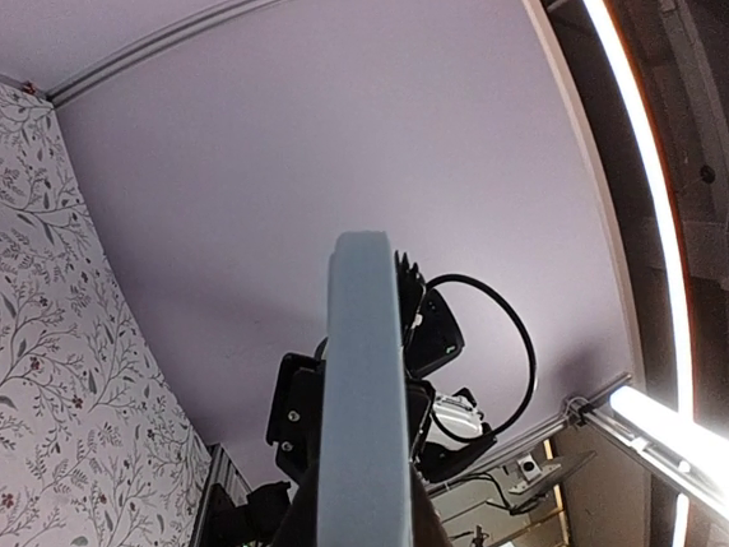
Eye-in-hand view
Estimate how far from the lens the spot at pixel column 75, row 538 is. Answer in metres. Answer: It's 0.302 m away.
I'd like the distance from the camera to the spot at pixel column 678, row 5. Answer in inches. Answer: Estimated at 59.6 in.
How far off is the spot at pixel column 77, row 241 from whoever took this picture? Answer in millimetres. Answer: Estimated at 558 mm.
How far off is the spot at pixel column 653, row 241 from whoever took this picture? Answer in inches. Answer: Estimated at 90.4 in.
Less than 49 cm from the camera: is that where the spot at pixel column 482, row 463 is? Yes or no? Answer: No
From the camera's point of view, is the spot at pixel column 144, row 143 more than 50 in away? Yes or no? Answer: No
